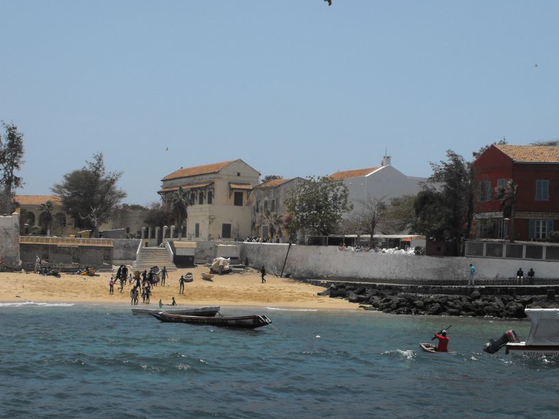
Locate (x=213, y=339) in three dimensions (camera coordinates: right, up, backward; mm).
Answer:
(-3068, -6075, -34191)

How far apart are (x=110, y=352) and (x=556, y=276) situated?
30750 millimetres

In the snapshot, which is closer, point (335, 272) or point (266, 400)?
point (266, 400)

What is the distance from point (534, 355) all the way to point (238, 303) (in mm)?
20478

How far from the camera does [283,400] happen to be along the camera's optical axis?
886 inches

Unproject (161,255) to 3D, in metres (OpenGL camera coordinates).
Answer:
(-9.44, -3.68, -59.15)

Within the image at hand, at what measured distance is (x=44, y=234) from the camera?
73618 millimetres

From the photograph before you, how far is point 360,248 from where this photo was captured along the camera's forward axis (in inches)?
2187

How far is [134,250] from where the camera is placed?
6312cm

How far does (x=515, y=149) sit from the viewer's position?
53.6 meters

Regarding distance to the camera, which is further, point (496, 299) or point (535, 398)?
point (496, 299)

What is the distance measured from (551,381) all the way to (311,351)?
983 centimetres

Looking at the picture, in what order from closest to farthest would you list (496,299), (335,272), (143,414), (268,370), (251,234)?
1. (143,414)
2. (268,370)
3. (496,299)
4. (335,272)
5. (251,234)

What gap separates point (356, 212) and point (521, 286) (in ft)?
77.5

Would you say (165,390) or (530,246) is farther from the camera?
(530,246)

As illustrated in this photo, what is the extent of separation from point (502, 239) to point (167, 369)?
3225 centimetres

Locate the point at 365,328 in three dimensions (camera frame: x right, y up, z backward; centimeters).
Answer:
(458, -630, -3879)

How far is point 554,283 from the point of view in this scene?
1862 inches

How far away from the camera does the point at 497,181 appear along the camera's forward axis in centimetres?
5318

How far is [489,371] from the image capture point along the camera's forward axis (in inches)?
1106

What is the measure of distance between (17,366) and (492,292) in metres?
31.8

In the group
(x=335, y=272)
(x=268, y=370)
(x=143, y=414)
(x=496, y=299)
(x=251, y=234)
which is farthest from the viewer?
(x=251, y=234)

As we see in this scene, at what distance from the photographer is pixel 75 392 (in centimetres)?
2279
